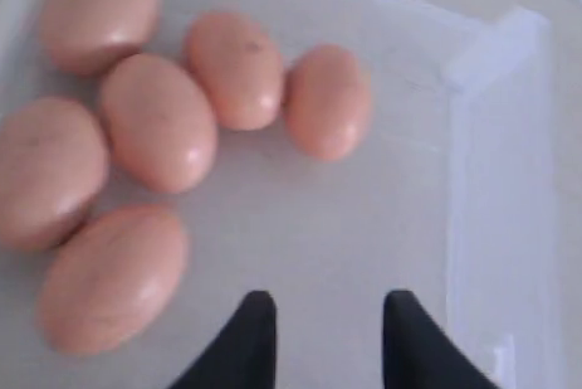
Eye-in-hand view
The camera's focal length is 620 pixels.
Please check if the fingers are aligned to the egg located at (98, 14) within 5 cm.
no
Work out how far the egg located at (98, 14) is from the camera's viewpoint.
It's roughly 24.9 cm from the lens.
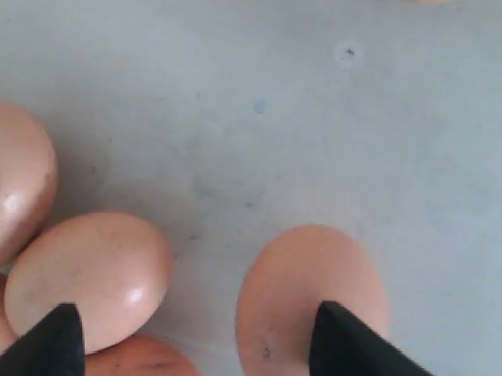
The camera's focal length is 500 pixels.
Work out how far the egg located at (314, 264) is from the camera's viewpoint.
It's roughly 13.1 cm from the lens.
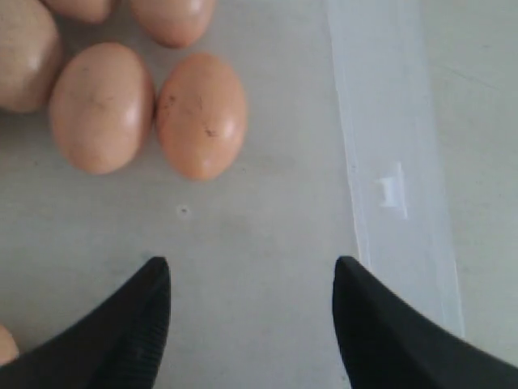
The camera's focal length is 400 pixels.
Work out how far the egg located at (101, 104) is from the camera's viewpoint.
It's roughly 16.6 cm from the lens.
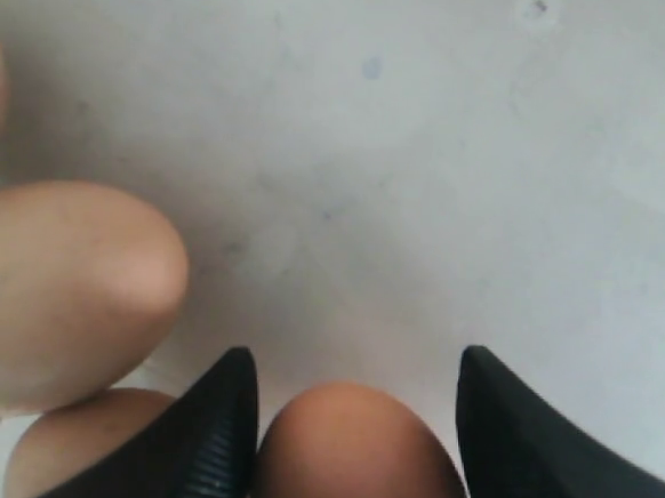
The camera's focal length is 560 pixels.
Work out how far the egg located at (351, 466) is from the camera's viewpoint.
It's roughly 9.5 cm from the lens.
